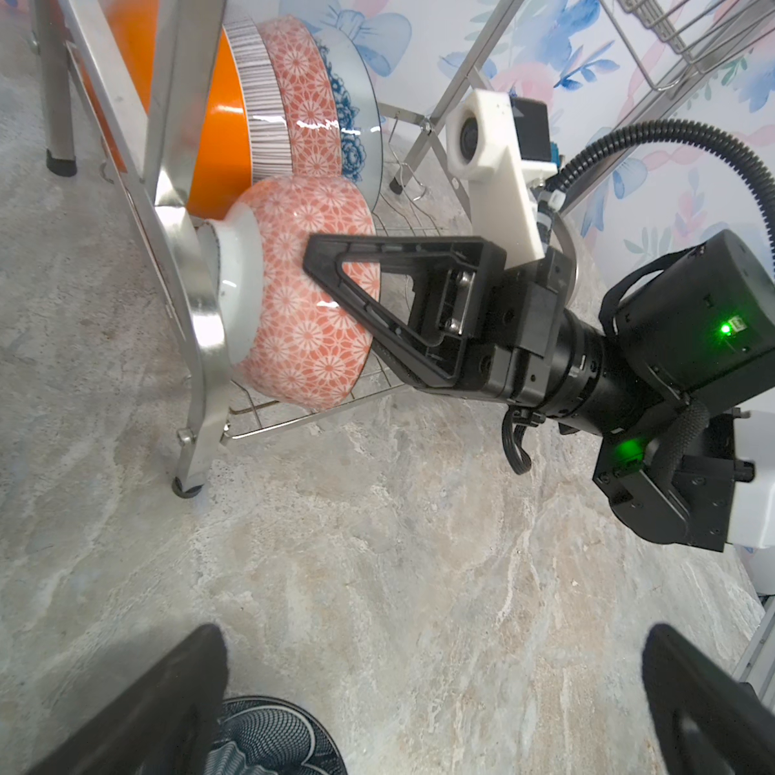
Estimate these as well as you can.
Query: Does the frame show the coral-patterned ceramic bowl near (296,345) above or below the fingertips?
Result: above
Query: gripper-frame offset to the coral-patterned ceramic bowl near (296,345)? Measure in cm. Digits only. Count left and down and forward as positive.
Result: (6.5, -1.6, 13.1)
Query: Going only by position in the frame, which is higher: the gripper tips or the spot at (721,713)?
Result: the gripper tips
